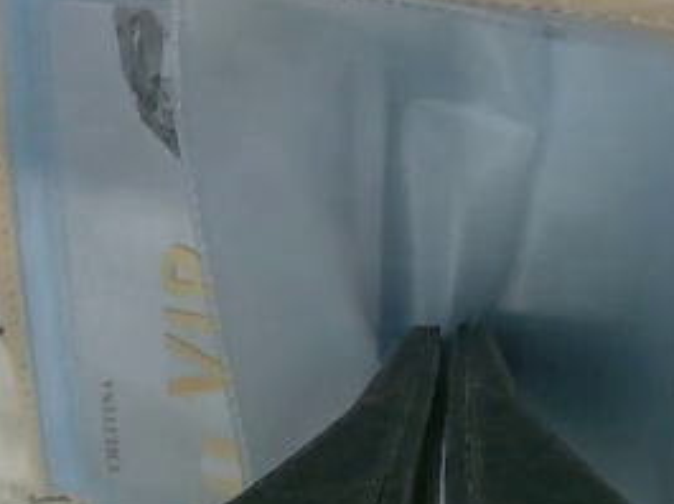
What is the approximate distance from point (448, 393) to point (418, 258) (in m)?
0.038

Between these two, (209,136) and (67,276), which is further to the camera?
(67,276)

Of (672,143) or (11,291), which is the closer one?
(672,143)

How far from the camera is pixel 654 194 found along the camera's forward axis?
13.4 centimetres

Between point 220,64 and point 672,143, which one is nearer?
point 672,143

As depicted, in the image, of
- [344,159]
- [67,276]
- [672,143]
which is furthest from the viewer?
[67,276]

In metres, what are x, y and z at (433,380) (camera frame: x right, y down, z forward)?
(0.012, 0.015, 0.119)

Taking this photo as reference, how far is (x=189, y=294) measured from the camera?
176 millimetres

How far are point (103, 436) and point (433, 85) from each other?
0.097 metres

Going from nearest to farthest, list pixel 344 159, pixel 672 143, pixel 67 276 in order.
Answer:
pixel 672 143 → pixel 344 159 → pixel 67 276

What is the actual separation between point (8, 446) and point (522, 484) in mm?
150

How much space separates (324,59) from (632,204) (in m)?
0.050

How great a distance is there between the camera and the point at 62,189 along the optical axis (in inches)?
7.01

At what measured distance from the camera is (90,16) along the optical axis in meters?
0.165

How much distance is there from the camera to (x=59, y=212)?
18.0 centimetres

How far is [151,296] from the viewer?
7.02 inches

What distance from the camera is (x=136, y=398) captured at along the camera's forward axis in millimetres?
188

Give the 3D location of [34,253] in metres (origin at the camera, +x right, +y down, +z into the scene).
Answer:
(-0.052, 0.000, 0.186)

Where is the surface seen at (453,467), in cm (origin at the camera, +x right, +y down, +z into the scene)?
(1.1, 2.0, 9.3)

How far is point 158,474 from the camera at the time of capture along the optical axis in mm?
193

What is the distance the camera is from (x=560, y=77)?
134mm
